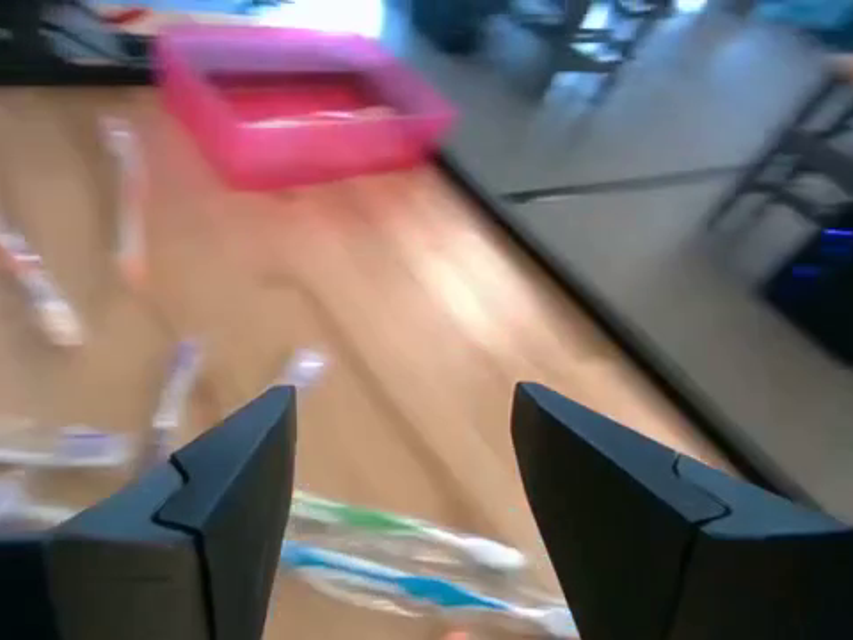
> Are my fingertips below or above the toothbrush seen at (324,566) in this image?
In the image, the fingertips are above the toothbrush seen at (324,566).
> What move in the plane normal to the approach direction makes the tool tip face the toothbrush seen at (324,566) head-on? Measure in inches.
The horizontal and vertical correction to target the toothbrush seen at (324,566) is 1.2 inches left and 6.7 inches down.
